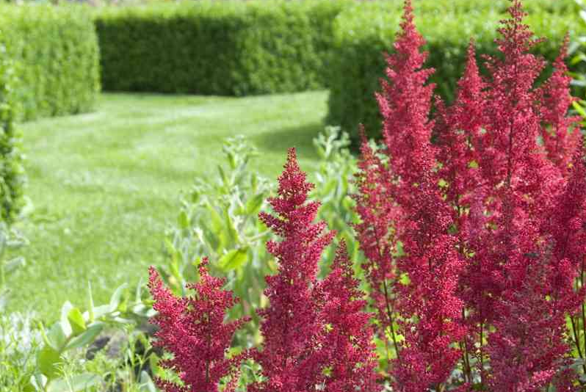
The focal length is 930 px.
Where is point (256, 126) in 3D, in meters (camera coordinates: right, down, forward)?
(-0.39, -0.76, 10.22)

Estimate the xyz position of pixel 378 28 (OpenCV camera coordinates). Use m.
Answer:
(0.81, -1.57, 8.73)

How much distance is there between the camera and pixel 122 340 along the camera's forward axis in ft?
13.9

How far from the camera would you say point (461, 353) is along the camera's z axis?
1668 mm

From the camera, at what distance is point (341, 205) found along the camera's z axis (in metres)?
3.85

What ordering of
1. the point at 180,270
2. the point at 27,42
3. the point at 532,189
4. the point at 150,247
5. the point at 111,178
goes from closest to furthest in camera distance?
the point at 532,189, the point at 180,270, the point at 150,247, the point at 111,178, the point at 27,42

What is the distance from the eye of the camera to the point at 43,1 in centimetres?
1365

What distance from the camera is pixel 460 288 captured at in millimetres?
1718

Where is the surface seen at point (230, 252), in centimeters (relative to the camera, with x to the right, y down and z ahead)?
(-20, 18, 307)

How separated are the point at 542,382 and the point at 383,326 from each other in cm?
55

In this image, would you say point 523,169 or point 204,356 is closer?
point 204,356

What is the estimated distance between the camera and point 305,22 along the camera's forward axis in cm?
1310

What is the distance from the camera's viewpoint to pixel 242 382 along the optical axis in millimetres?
3080

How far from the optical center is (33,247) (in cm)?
606

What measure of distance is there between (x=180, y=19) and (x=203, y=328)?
40.6ft

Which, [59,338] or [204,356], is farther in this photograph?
[59,338]

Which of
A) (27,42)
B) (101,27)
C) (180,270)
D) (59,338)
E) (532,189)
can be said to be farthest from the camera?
(101,27)

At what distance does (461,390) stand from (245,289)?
2059mm

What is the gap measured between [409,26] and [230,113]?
9284 mm

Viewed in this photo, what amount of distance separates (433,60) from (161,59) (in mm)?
6490

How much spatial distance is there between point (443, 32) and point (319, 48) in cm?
530

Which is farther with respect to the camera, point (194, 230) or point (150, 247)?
point (150, 247)

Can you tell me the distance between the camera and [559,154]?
224 centimetres
